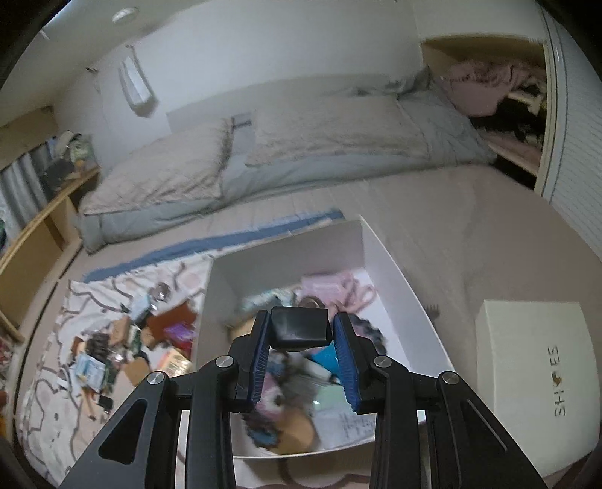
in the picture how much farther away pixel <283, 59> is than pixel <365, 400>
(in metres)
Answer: 0.729 metres
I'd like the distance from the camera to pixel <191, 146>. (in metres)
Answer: 0.798 metres
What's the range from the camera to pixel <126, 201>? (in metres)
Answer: 0.713 metres
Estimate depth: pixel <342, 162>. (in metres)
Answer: 0.736 metres
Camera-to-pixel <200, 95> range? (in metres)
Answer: 0.838 metres
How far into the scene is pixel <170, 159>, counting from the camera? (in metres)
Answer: 0.779 metres
